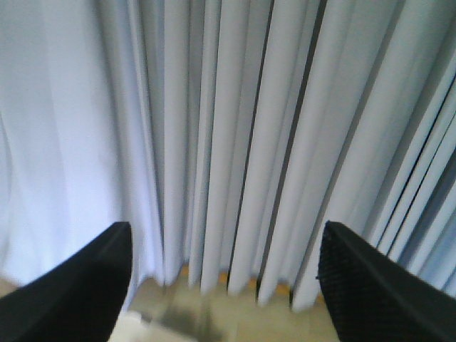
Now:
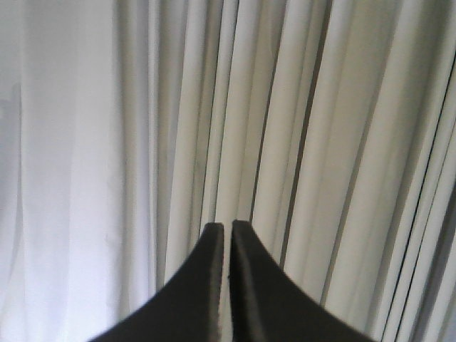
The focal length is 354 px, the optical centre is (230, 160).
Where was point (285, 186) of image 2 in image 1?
[289, 101]
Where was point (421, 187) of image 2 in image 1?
[442, 104]
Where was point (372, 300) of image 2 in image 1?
[371, 213]
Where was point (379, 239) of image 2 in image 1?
[386, 157]
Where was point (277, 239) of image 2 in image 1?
[278, 156]
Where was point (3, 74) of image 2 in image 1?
out of view
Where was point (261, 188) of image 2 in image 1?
[263, 105]
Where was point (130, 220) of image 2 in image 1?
[123, 138]
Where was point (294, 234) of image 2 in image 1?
[296, 153]
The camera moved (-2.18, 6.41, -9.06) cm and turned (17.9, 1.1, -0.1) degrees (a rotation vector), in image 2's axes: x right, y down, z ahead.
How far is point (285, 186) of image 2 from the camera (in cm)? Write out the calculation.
Same point in image 1: (289, 101)
Lens distortion: small
With the camera's turn undone = (289, 101) rotated by (-17.9, -1.1, 0.1) degrees = (282, 213)
Parallax in y = 213 − 186 = 27 px
Pixels from centre = 213 − 160 = 53 px
Depth = (focal length × move down − pixels from centre × move ahead) ÷ parallax = (354 × 6.41 − 53 × (-9.06)) ÷ 27 = (2269.14 − (-480.18)) ÷ 27 = 2749.32 ÷ 27 = 101.8 cm
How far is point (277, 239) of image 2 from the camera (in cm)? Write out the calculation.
Same point in image 1: (278, 156)
Lens distortion: small
With the camera's turn undone = (278, 156) rotated by (-17.9, -1.1, 0.1) degrees = (273, 270)
Parallax in y = 270 − 239 = 31 px
Pixels from centre = 270 − 160 = 110 px
Depth = (focal length × move down − pixels from centre × move ahead) ÷ parallax = (354 × 6.41 − 110 × (-9.06)) ÷ 31 = (2269.14 − (-996.6)) ÷ 31 = 3265.74 ÷ 31 = 105.3 cm
